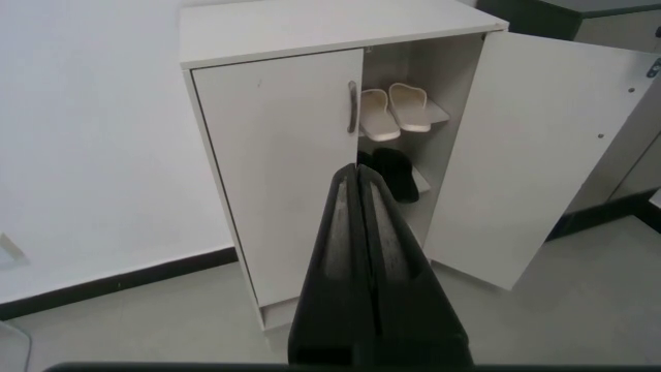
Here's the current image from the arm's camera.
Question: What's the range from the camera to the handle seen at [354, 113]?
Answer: 478 mm

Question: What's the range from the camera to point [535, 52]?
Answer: 467 mm

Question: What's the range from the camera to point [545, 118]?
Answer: 513 mm

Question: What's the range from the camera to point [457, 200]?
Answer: 682 mm

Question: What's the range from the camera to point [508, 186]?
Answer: 610 mm

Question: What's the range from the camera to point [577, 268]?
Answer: 984 mm

